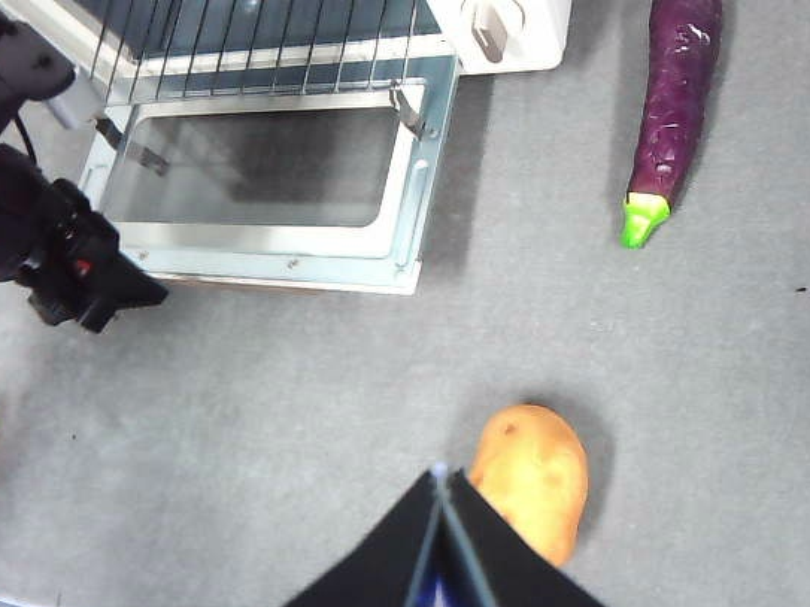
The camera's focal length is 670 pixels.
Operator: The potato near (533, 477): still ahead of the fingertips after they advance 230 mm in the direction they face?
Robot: no
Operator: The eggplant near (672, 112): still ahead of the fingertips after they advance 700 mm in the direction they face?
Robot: no
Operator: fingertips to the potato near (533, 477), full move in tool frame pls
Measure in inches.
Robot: right: 2, then down: 4, then forward: 7
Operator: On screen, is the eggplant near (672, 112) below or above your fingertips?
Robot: above
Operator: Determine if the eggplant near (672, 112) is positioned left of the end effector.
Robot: no
